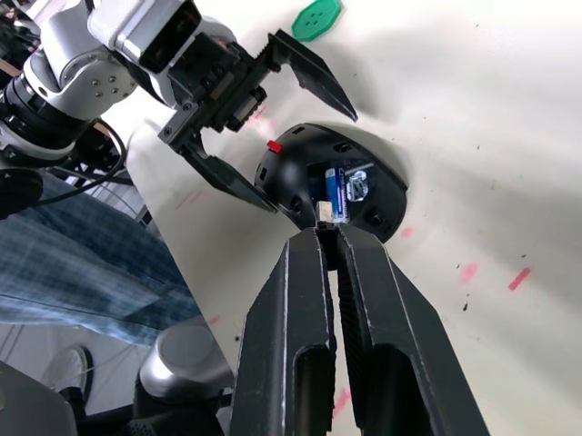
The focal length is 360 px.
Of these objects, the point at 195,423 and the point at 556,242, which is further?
the point at 195,423

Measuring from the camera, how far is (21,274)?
0.690 meters

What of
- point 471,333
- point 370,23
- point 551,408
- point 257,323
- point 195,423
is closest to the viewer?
point 257,323

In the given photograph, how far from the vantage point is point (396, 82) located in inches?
8.99

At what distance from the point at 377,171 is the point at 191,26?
0.130 metres

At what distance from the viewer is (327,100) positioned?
0.222 meters

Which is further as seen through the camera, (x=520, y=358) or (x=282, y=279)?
(x=520, y=358)

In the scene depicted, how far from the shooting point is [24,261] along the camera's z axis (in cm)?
69.1

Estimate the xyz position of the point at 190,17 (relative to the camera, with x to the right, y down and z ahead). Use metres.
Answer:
(-0.053, -0.104, 0.187)

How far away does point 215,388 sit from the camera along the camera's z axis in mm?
380

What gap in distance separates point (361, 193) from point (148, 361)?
0.325 meters

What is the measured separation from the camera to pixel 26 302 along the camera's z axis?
28.11 inches

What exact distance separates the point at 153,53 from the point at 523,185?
192 millimetres

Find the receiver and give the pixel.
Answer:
[325,211]

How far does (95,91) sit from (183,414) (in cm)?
31.2

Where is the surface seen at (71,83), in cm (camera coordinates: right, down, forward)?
(-15.8, -9.3, 25.2)

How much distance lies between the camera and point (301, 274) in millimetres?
71

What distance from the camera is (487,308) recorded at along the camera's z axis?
14.7 cm
